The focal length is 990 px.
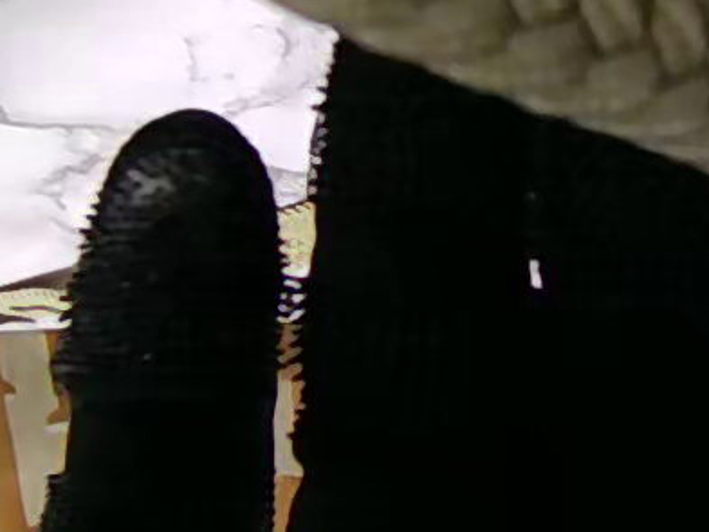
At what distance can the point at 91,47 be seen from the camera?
0.830 ft

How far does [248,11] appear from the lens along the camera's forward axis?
9.43 inches

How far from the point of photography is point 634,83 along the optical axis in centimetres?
6.9

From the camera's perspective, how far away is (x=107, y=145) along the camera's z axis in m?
0.314
